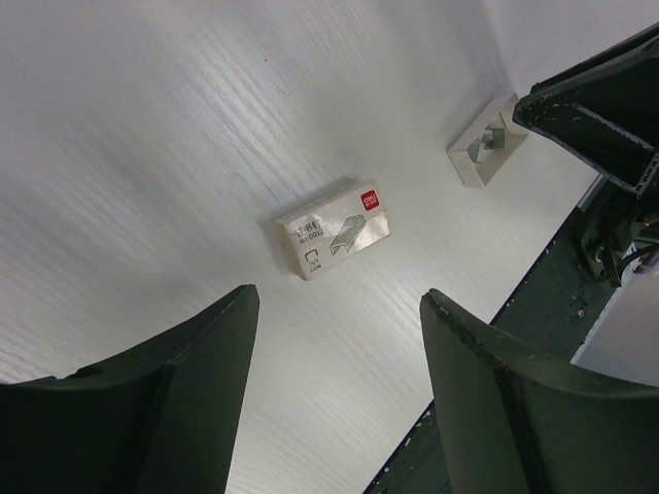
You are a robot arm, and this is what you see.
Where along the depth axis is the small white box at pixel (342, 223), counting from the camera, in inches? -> 7.5in
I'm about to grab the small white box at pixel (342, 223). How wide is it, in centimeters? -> 3.1cm
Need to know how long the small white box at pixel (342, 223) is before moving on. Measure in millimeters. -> 54mm
